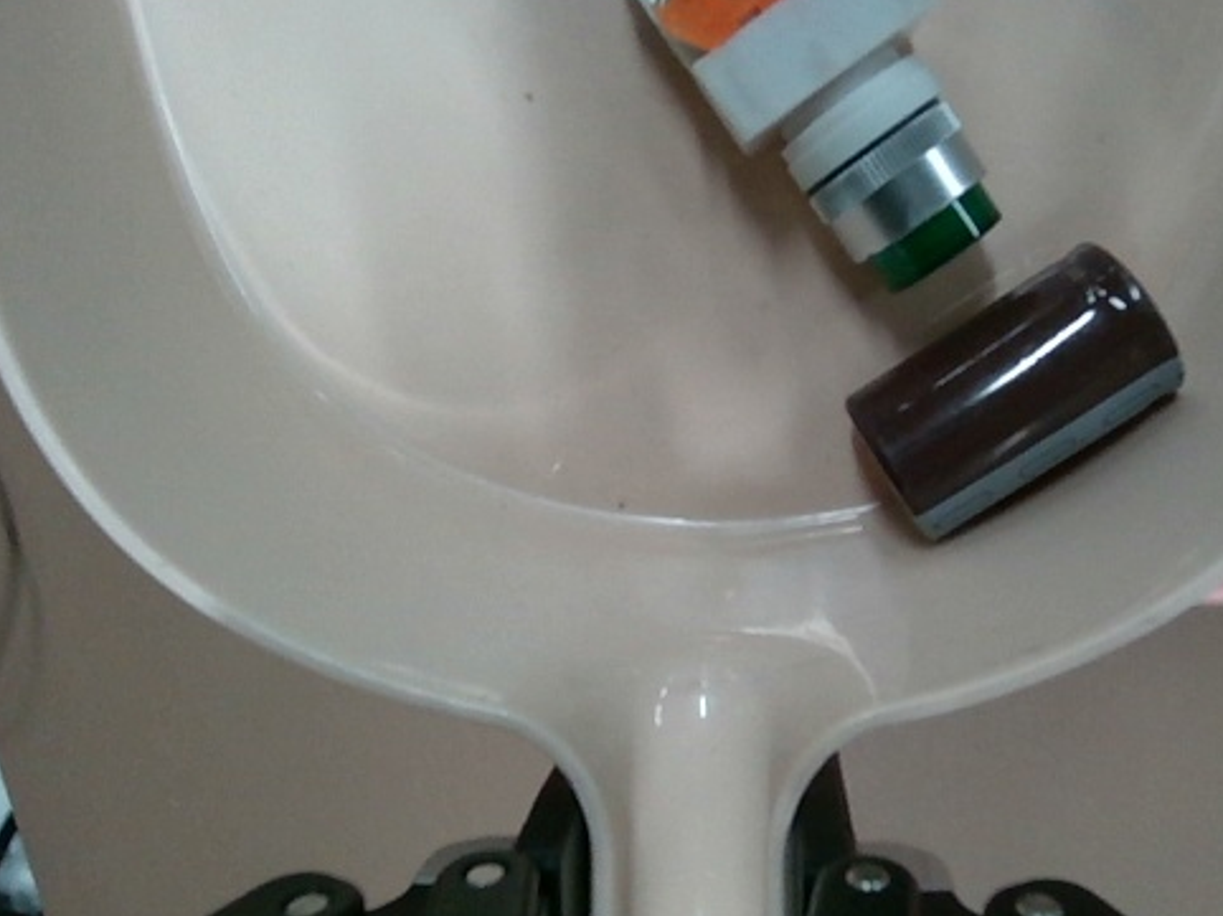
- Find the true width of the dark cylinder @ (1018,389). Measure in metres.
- 0.030 m
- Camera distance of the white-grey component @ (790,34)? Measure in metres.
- 0.166 m
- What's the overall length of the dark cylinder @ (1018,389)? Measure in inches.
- 2.1 in
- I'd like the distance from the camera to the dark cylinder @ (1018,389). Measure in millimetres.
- 170 mm
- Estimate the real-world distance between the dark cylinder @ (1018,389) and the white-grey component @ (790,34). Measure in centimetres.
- 7.2 cm
